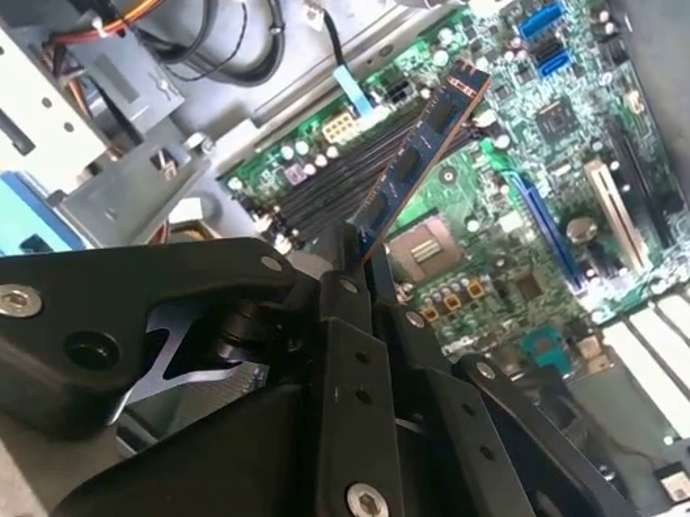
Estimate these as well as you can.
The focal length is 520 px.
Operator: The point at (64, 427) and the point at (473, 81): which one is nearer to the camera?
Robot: The point at (64, 427), I think.
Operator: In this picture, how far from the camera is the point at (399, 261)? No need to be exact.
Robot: The point at (399, 261) sits about 37 cm away.
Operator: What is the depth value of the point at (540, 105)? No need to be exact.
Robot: Maybe 32 cm.
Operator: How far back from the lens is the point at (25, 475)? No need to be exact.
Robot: I'd estimate 6 cm.
